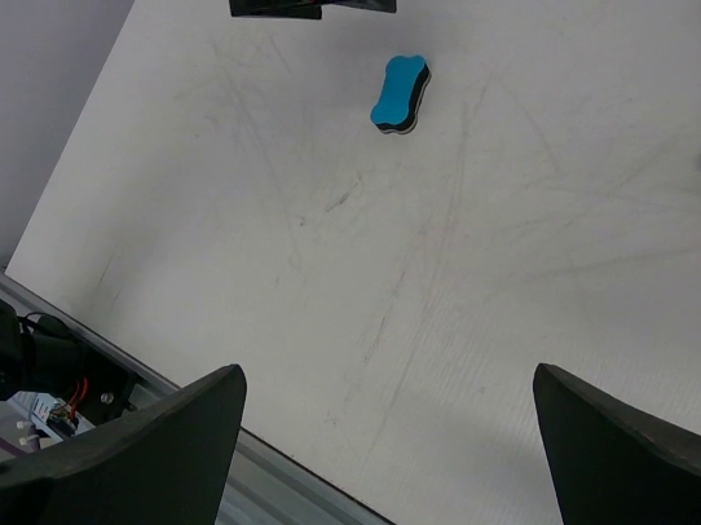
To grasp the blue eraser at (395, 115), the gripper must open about 0.04 m.
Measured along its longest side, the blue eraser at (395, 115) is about 0.07 m.
